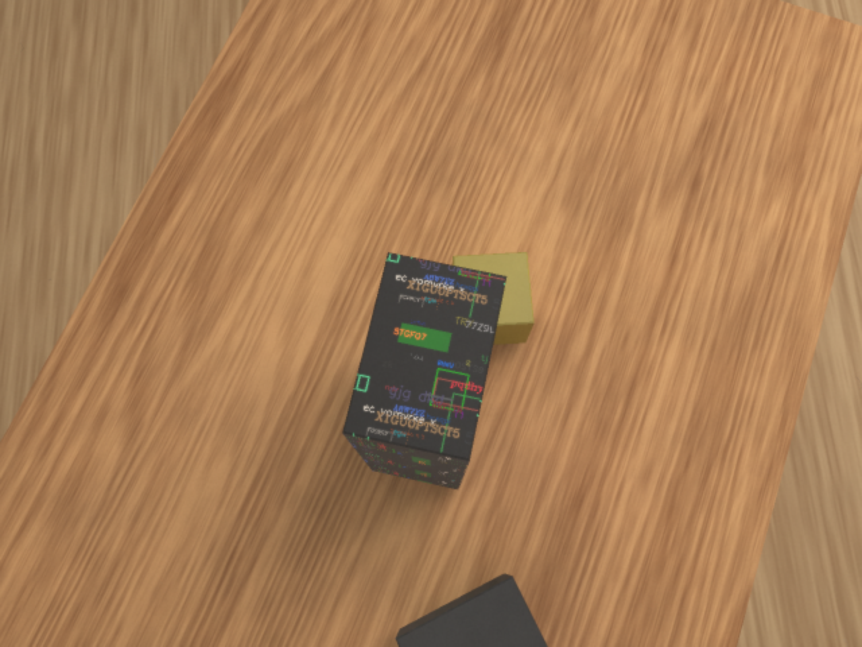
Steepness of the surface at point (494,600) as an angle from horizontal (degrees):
0
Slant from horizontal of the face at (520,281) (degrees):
0
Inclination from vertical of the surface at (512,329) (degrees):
1
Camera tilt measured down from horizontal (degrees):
73
